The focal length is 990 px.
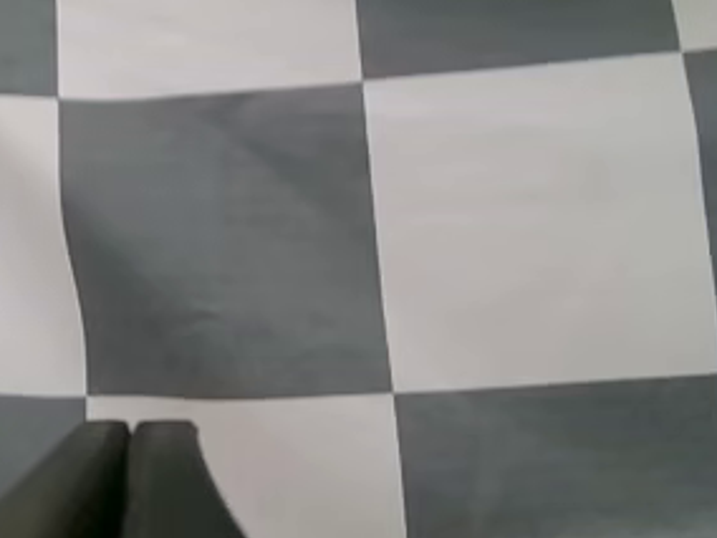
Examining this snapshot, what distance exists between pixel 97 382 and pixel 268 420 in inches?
3.55

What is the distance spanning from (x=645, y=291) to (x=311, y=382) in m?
0.167

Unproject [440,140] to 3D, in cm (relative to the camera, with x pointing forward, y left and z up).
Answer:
(50.2, -4.0, 6.6)

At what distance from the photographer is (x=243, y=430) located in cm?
48.4

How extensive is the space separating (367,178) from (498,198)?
66 mm

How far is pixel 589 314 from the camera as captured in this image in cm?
49.5

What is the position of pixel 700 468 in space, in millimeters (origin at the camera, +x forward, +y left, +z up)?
(489, -160, -93)

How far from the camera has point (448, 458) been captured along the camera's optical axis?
0.486 m

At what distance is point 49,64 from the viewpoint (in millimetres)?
503

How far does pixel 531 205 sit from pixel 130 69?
0.217m

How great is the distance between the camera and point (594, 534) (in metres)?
0.484

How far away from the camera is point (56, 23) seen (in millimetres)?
505

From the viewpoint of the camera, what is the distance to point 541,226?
1.632 ft

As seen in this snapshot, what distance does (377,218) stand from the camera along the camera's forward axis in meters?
0.499

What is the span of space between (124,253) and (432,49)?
0.189 meters

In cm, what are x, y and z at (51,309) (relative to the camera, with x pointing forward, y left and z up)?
(49.4, 15.8, -2.1)

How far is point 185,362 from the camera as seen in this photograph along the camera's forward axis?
1.608 feet

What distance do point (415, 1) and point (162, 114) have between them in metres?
0.144
